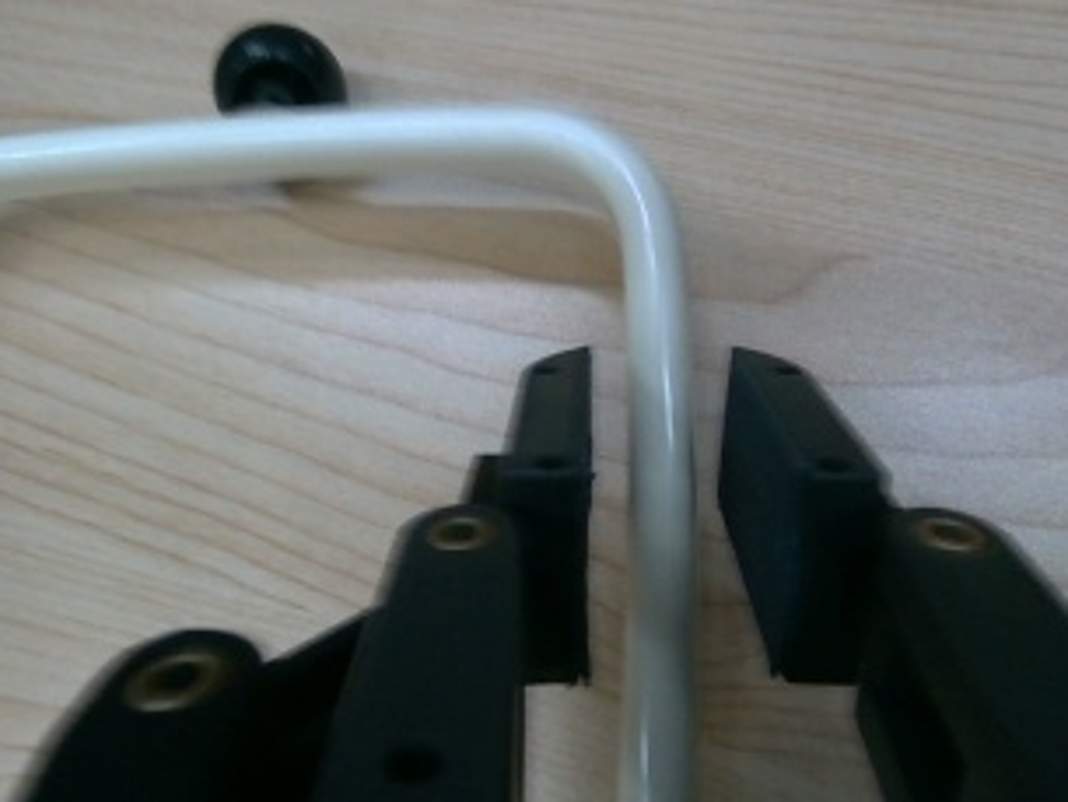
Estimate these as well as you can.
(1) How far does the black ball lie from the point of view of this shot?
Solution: ~133 mm
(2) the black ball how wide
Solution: ~14 mm
